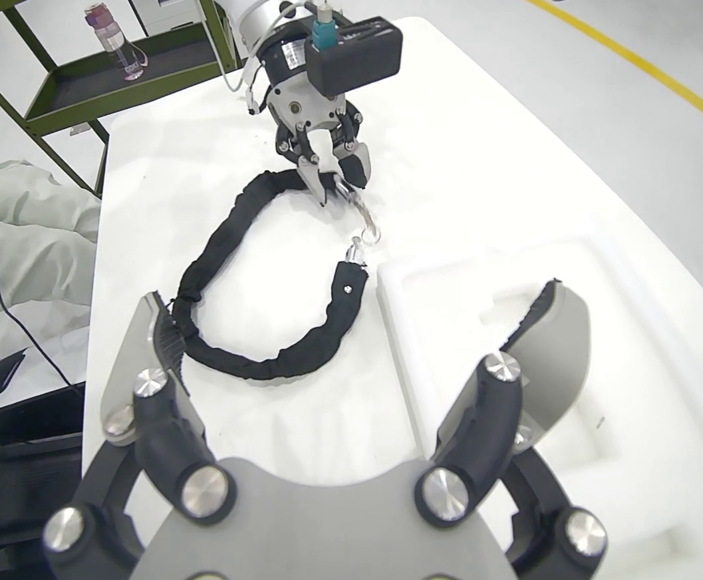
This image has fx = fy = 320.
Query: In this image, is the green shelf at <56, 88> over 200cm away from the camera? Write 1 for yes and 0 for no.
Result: 0
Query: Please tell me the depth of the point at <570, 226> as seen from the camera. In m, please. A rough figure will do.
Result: 0.29m.
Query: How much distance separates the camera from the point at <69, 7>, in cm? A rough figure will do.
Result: 232cm.
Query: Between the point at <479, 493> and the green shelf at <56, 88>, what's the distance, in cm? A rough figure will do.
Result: 151cm.
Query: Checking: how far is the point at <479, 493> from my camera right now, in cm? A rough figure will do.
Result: 6cm.
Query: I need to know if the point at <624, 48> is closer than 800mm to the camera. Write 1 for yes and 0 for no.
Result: 0
